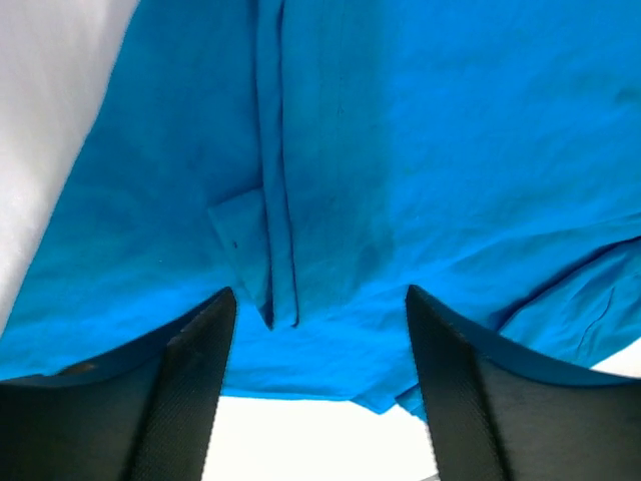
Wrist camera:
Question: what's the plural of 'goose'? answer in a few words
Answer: geese

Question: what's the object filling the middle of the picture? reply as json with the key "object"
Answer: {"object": "a piece of clothing, maybe a shirt"}

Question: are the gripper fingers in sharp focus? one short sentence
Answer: no, the gripper fingers look blurry.

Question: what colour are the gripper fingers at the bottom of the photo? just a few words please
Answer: black or dark grey

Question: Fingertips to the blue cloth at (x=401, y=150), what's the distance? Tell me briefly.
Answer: 62 millimeters.

